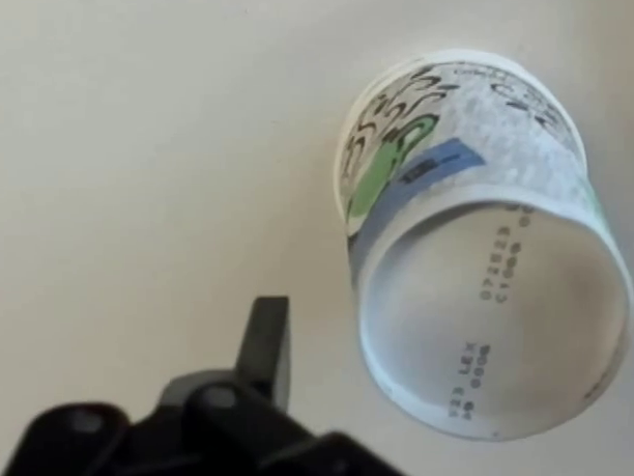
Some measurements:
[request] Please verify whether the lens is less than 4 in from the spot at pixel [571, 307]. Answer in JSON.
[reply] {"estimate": false}
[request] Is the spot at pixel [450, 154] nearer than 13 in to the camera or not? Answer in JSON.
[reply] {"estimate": true}
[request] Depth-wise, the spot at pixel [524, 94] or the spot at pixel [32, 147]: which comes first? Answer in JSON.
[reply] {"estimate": "spot at pixel [524, 94]"}
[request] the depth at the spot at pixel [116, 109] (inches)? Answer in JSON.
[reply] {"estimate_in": 11.2}
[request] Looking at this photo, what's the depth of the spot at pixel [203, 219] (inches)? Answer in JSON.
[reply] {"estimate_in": 11.7}
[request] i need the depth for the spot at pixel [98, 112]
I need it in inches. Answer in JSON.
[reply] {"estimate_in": 11.2}
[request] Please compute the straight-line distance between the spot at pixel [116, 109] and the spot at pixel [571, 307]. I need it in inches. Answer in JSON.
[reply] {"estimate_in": 7.4}
